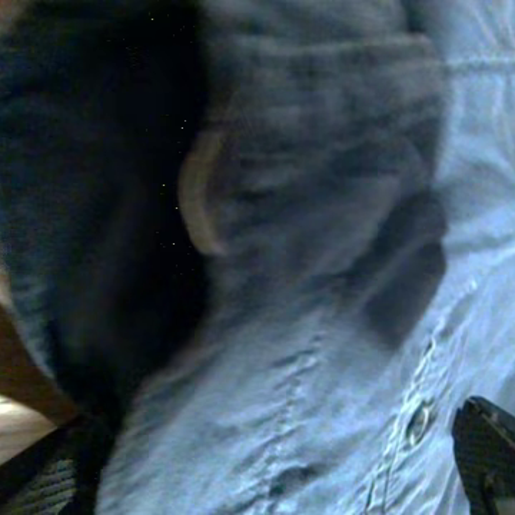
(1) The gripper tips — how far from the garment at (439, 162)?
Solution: 8.2cm.
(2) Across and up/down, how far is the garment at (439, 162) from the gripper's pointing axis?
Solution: 4.3cm to the right / 3.9cm up.
